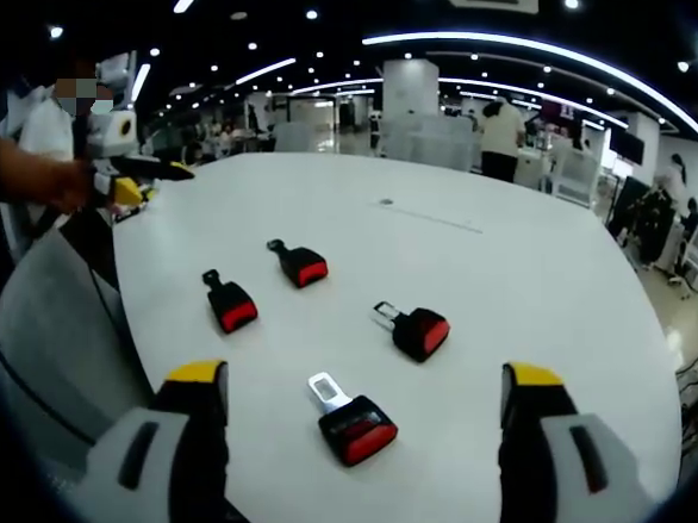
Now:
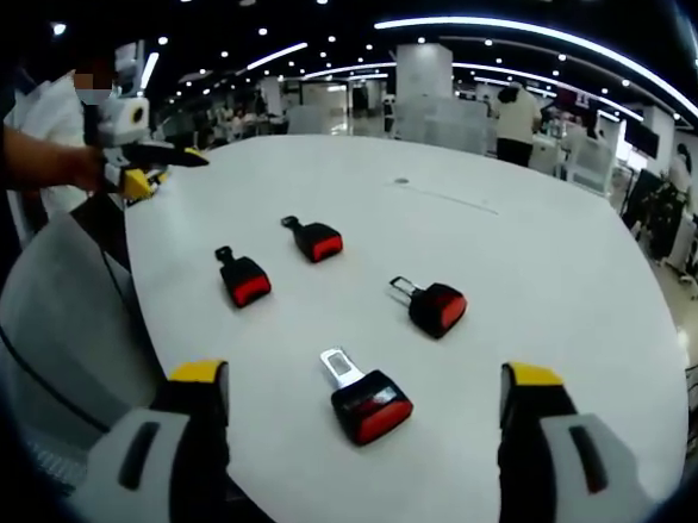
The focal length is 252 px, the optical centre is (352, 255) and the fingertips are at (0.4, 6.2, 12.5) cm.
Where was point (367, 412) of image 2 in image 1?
[354, 435]
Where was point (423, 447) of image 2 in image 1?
[409, 467]
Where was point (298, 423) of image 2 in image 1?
[288, 445]
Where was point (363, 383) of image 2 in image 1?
[350, 407]
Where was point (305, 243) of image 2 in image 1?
[291, 268]
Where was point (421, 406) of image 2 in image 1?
[405, 429]
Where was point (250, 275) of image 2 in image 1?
[237, 301]
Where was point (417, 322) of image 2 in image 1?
[401, 347]
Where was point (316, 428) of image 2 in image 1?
[305, 450]
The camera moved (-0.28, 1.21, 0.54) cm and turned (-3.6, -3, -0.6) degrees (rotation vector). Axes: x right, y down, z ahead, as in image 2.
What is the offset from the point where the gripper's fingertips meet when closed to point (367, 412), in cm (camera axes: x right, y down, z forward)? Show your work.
Match in image 1: (354, 435)
Lens distortion: too large to triangulate
Depth by eye ≈ 14.8 cm
Right of the camera ≈ 1.1 cm
Down from the camera ≈ 10.7 cm
From the fingertips = (right, down, depth) - fingertips = (1.1, 10.7, 14.8) - (0.4, 6.2, 12.5) = (0.7, 4.5, 2.3) cm
Between the fingers? no
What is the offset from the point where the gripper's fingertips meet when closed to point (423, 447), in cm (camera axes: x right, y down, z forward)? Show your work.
Match in image 1: (409, 467)
Lens distortion: too large to triangulate
Depth by eye ≈ 14.1 cm
Right of the camera ≈ 5.3 cm
Down from the camera ≈ 14.2 cm
From the fingertips = (right, down, depth) - fingertips = (5.3, 14.2, 14.1) - (0.4, 6.2, 12.5) = (4.9, 8.0, 1.6) cm
Between the fingers? no
